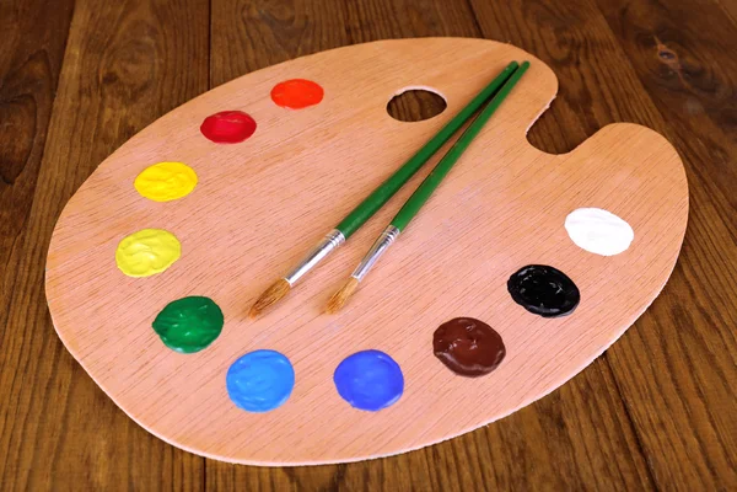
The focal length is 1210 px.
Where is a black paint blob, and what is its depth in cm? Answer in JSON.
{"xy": [543, 290], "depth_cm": 51.9}
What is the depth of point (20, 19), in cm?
67.9
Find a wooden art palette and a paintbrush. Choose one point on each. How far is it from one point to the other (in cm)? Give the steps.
Wooden art palette: at (419, 299), depth: about 51.3 cm
Paintbrush: at (377, 197), depth: about 54.1 cm
Difference in the image plane: about 4.8 cm
Depth difference = 54.1 - 51.3 = 2.8 cm
Straight-line distance = sqrt(difference in the image plane^2 + depth difference^2) = sqrt(4.8^2 + 2.8^2) = 5.6 cm
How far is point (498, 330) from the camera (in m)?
0.504
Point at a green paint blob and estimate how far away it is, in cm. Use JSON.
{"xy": [189, 324], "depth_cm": 50.0}
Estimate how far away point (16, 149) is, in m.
0.588
